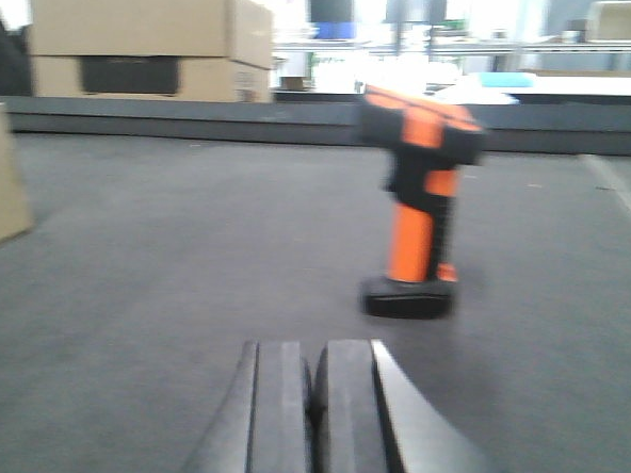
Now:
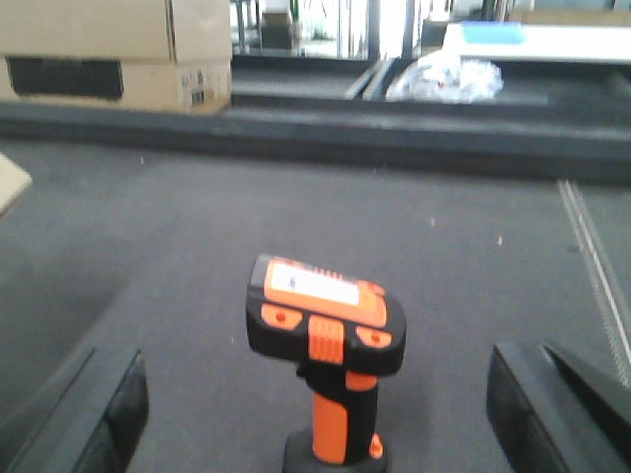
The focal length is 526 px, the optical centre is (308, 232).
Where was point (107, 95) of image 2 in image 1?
[164, 91]
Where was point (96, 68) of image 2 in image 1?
[158, 65]
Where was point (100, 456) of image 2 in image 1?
on the gripper
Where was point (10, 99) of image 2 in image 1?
[80, 96]
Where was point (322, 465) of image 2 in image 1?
[399, 283]
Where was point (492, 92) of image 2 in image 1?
hidden
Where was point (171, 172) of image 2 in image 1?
[223, 151]
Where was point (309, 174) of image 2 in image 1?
[350, 151]
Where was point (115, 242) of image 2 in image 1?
[181, 188]
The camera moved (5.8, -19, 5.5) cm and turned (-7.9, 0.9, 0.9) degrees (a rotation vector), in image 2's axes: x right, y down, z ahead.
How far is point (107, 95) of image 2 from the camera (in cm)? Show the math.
In image 1: (164, 91)
Lens distortion: small
Corrected for the turn = (164, 91) rotated by (7.9, -0.9, -0.9) degrees = (145, 11)
Shift in y = 11 - 95 = -84 px
Pixels from centre = 11 - 232 = -221 px
Depth = (focal length · move down - pixels from centre · move ahead) / shift = (526 · (-19) - (-221) · 5.5) / (-84) = (-9994 - (-1215.5)) / (-84) = -8778.5 / (-84) = 104.5 cm
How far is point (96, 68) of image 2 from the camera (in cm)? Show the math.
In image 1: (158, 65)
Lens distortion: small
Corrected for the turn = (158, 65) rotated by (7.9, -0.9, -0.9) degrees = (137, -17)
Shift in y = -17 - 68 = -85 px
Pixels from centre = -17 - 232 = -249 px
Depth = (focal length · move down - pixels from centre · move ahead) / shift = (526 · (-19) - (-249) · 5.5) / (-85) = (-9994 - (-1369.5)) / (-85) = -8624.5 / (-85) = 101.5 cm
